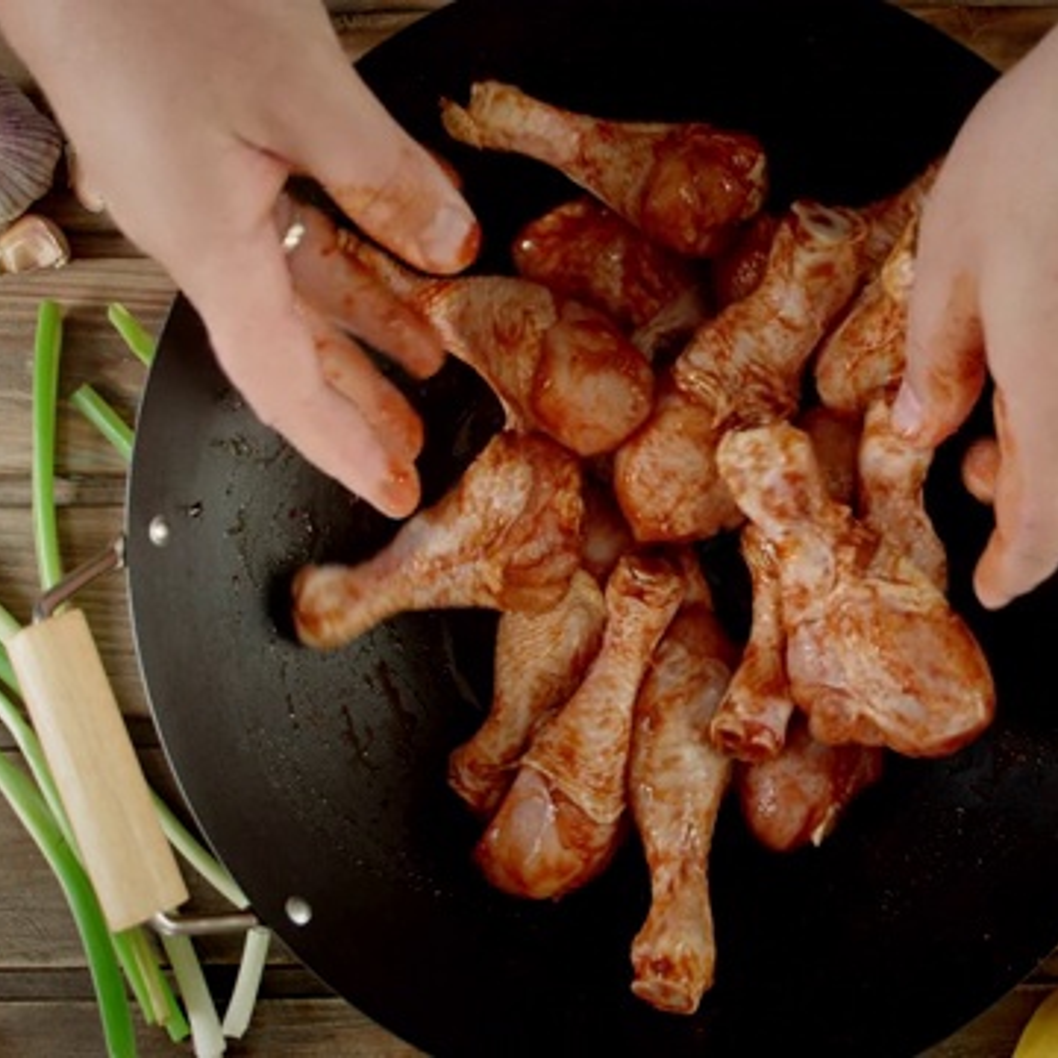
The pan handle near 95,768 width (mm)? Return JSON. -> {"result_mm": 24}
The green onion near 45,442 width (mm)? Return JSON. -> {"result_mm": 8}
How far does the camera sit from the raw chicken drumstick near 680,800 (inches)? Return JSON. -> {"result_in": 26.4}
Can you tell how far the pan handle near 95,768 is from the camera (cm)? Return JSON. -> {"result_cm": 65.8}
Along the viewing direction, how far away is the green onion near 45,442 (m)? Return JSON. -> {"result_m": 0.723}
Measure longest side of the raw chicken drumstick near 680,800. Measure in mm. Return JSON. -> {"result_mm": 138}
